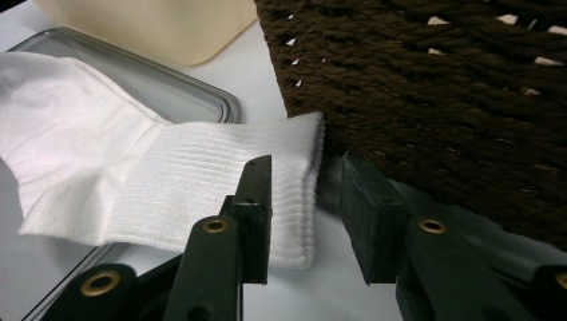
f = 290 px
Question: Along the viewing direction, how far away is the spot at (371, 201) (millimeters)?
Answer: 69 mm.

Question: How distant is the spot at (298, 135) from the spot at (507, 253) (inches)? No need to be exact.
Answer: 4 in.

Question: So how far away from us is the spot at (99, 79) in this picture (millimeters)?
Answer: 209 mm.

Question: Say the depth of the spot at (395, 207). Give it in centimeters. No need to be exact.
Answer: 7 cm.

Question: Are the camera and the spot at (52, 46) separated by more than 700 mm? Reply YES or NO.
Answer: NO.

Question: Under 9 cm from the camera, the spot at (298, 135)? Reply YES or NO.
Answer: NO.

